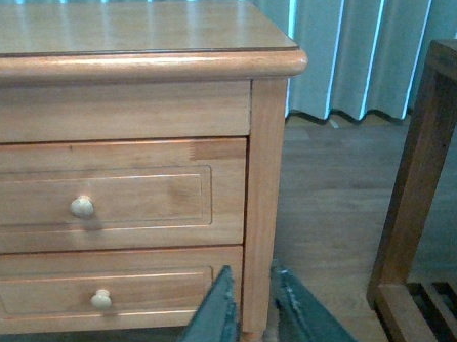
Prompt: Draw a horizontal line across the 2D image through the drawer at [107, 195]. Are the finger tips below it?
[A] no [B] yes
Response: B

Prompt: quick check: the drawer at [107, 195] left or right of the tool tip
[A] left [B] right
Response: A

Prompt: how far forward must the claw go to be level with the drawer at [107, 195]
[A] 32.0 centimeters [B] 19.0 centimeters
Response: A

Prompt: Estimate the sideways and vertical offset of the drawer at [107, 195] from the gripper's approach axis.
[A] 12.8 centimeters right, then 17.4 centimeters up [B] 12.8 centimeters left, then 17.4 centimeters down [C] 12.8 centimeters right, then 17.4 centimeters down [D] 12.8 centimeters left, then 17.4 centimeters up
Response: B

